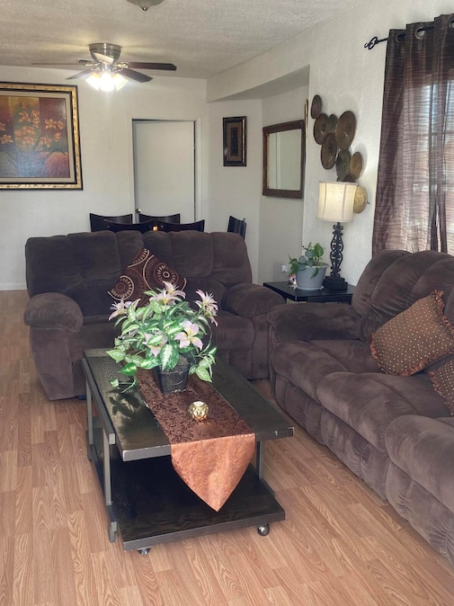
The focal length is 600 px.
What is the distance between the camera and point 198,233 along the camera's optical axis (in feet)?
15.0

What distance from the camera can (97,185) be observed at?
7.28 meters

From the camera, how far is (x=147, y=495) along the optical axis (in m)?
2.41

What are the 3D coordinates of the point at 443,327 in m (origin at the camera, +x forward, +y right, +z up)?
(2.82, 1.02, -0.12)

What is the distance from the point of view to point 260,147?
7119 millimetres

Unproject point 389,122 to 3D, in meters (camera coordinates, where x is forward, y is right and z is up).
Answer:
(3.75, 1.00, 1.11)

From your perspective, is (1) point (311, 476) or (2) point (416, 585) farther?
(1) point (311, 476)

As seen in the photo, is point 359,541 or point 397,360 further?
point 397,360

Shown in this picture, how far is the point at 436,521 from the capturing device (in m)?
2.13

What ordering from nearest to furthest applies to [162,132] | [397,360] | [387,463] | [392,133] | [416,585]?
[416,585] < [387,463] < [397,360] < [392,133] < [162,132]

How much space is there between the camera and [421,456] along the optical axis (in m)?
2.14

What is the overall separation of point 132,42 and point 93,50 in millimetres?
453

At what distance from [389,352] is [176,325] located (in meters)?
1.22

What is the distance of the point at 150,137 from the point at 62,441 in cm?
514

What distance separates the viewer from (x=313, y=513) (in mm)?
2501

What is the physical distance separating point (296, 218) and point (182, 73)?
2254 millimetres

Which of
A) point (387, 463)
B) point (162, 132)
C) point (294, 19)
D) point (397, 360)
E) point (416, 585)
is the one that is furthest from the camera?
point (162, 132)

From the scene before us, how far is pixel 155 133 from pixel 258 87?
6.37 feet

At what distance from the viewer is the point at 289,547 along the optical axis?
2.27 meters

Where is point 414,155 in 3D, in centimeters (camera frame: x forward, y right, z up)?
(359, 111, 87)

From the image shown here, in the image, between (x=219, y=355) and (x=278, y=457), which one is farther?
(x=219, y=355)

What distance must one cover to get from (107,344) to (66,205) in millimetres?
3985

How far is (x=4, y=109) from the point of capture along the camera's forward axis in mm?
6805
